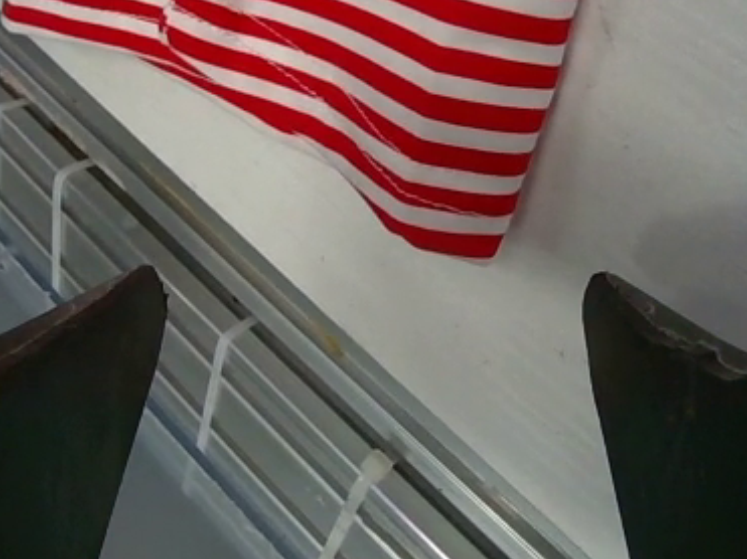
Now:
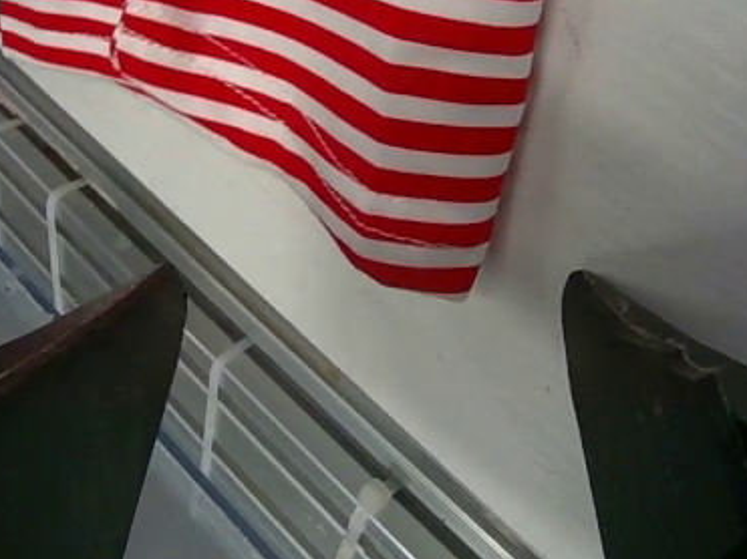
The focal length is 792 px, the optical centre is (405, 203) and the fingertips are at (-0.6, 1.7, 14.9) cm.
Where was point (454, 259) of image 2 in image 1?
[483, 226]
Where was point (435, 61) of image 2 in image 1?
[480, 46]
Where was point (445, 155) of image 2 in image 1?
[484, 132]
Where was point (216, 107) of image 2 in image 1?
[258, 83]
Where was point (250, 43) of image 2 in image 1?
[297, 26]
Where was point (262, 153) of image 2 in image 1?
[300, 128]
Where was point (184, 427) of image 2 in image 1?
[183, 405]
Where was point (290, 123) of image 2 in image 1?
[331, 101]
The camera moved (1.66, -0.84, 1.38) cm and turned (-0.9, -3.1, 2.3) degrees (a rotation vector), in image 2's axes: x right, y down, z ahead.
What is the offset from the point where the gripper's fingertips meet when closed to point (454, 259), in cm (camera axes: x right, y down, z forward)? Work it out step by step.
Same point in image 1: (483, 226)
Lens distortion: small
Without the rotation = (483, 226) rotated by (0.9, 3.1, -2.3) degrees = (527, 210)
Shift in x = 527 - 454 = 73 px
Pixels from centre = 527 - 405 = 122 px
Depth = (focal length × move right - pixels from centre × move ahead) / shift = (792 × 1.66 - 122 × 1.38) / 73 = (1314.72 - 168.36) / 73 = 1146.36 / 73 = 15.7 cm
Right of the camera = (x - centre x) × depth / focal length = (454 - 405) × 15.7 / 792 = 1.0 cm
Down from the camera = (y - centre y) × depth / focal length = (259 - 203) × 15.7 / 792 = 1.1 cm
Offset = (right, down, depth) - fingertips = (1.0, 1.1, 15.7) - (-0.6, 1.7, 14.9) = (1.6, -0.6, 0.8) cm
Between the fingers? maybe
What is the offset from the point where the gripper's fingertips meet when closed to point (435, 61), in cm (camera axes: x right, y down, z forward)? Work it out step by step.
Same point in image 1: (480, 46)
Lens distortion: small
Without the rotation = (480, 46) rotated by (0.9, 3.1, -2.3) degrees = (517, 28)
Shift in x = 517 - 435 = 82 px
Pixels from centre = 517 - 405 = 112 px
Depth = (focal length × move right - pixels from centre × move ahead) / shift = (792 × 1.66 - 112 × 1.38) / 82 = (1314.72 - 154.56) / 82 = 1160.16 / 82 = 14.1 cm
Right of the camera = (x - centre x) × depth / focal length = (435 - 405) × 14.1 / 792 = 0.5 cm
Down from the camera = (y - centre y) × depth / focal length = (61 - 203) × 14.1 / 792 = -2.5 cm
Offset = (right, down, depth) - fingertips = (0.5, -2.5, 14.1) - (-0.6, 1.7, 14.9) = (1.1, -4.2, -0.8) cm
Between the fingers? no
